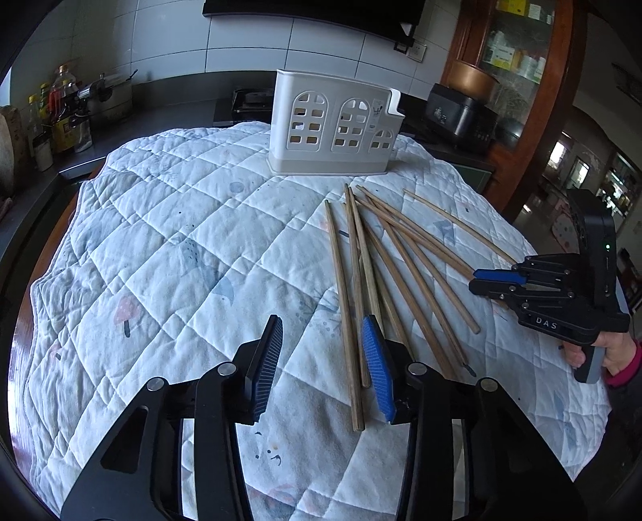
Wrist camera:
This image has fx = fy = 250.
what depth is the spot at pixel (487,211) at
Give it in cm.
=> ~39.3 cm.
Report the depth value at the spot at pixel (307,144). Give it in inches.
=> ~11.9 in.
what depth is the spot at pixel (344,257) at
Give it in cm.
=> ~23.1 cm.
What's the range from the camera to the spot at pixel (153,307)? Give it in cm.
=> ~15.7 cm.
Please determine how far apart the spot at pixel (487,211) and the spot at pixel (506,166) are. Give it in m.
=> ~0.748 m.
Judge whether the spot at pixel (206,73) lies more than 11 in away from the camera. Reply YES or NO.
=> YES.
